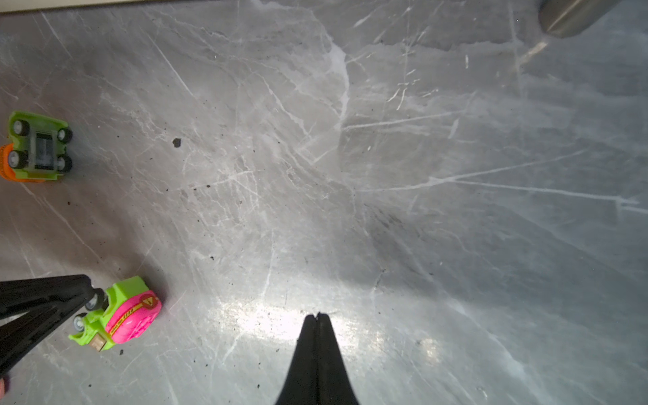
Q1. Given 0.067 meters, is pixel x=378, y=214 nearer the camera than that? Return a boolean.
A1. false

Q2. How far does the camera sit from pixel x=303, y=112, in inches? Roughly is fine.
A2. ~6 inches

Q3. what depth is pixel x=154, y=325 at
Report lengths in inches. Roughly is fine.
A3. ~7 inches

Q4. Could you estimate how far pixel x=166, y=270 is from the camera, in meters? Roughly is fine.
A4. ~0.17 meters

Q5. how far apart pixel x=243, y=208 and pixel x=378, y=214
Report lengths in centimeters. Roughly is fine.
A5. ~9 centimeters

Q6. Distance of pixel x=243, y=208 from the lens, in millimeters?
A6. ~160 millimeters

